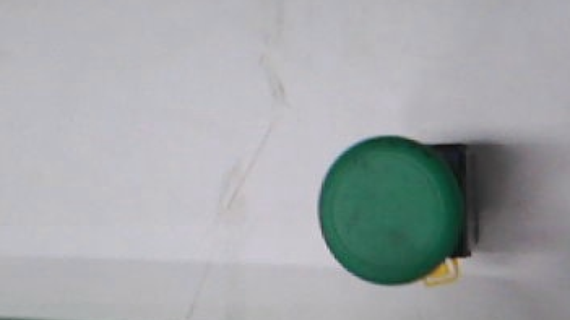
- width of the green button: 3.8 cm
- range to the green button: 20.9 cm
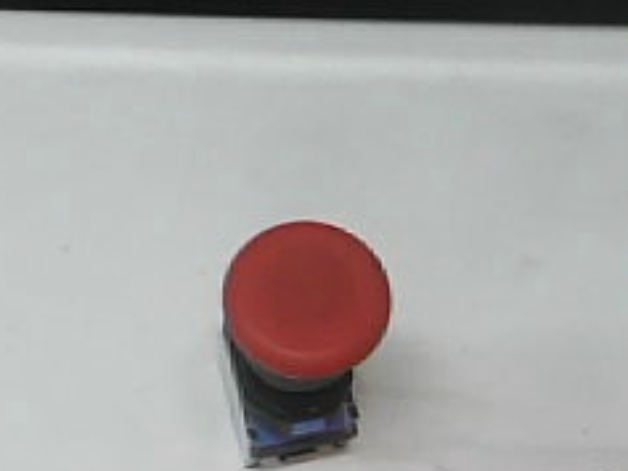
- width of the red button: 3.8 cm
- range to the red button: 29.1 cm
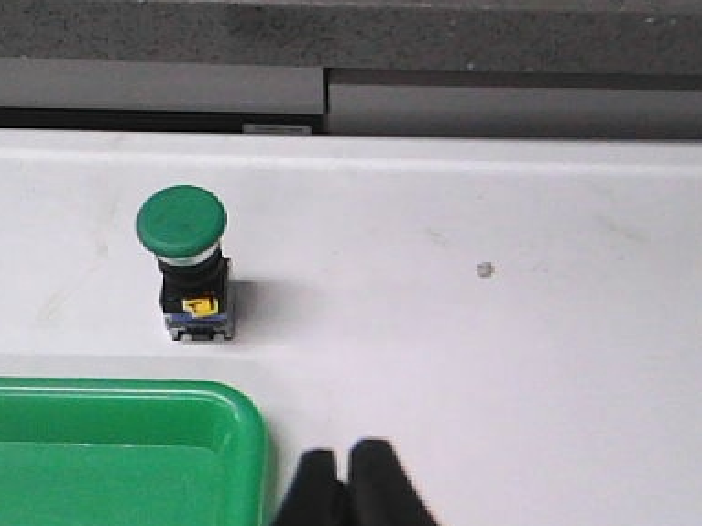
- range to the green button: 38.7 cm
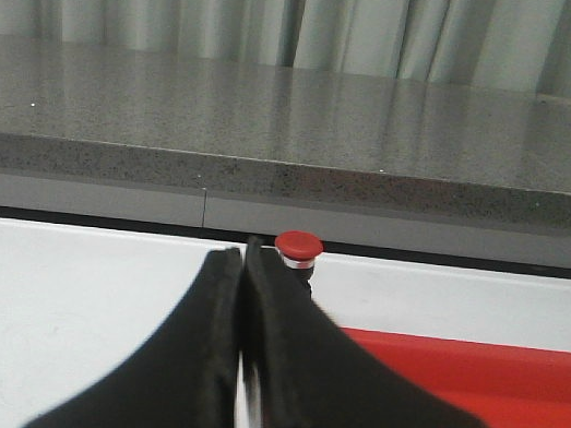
- range to the red button: 42.2 cm
